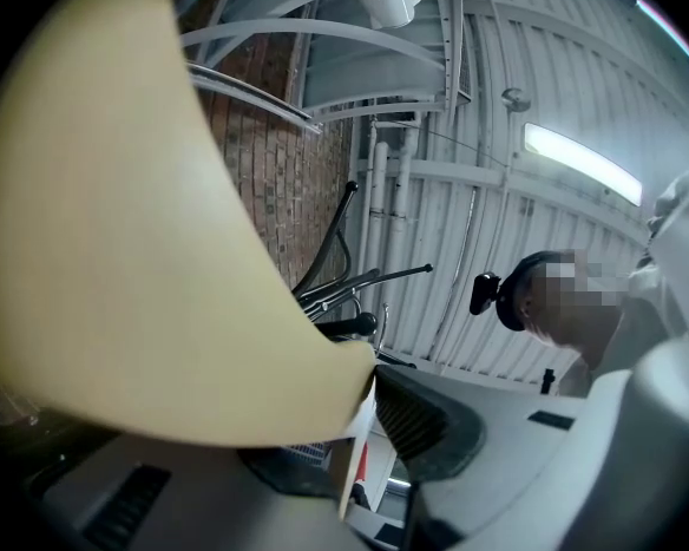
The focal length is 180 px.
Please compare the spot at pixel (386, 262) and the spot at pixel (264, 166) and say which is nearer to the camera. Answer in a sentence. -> The spot at pixel (264, 166) sits closer.
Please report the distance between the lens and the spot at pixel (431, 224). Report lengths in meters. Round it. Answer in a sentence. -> The camera is 1.4 m from the spot at pixel (431, 224).
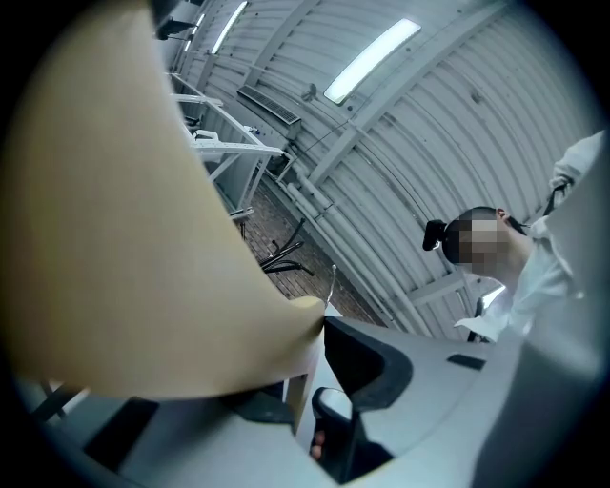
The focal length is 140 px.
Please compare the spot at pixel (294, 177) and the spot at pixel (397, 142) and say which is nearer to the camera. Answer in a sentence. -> The spot at pixel (397, 142) sits closer.
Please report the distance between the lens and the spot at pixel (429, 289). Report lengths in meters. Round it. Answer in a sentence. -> The camera is 1.4 m from the spot at pixel (429, 289).
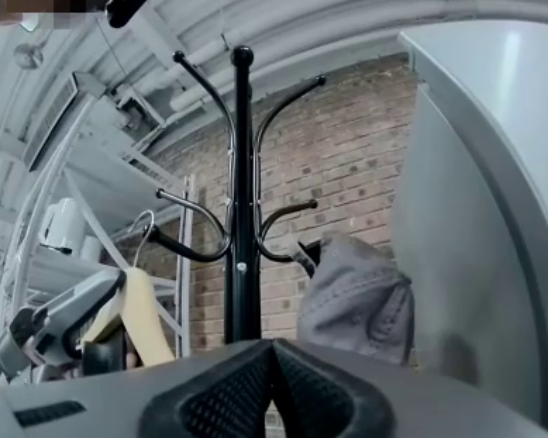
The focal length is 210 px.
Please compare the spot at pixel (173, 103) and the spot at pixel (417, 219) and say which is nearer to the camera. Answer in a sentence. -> The spot at pixel (417, 219) sits closer.
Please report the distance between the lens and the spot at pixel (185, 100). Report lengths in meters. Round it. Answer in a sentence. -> The camera is 1.2 m from the spot at pixel (185, 100).
